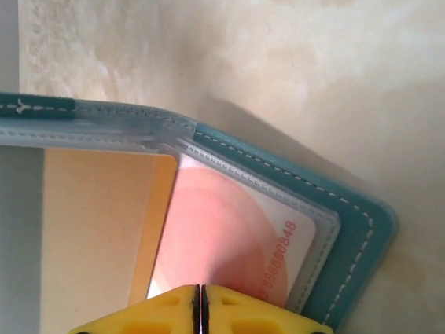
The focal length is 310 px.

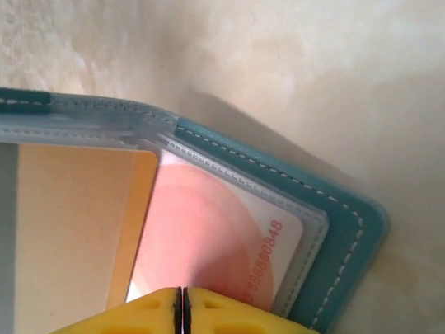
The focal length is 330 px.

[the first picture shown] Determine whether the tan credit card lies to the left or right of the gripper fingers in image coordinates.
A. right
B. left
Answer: B. left
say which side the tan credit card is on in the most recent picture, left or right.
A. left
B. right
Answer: A. left
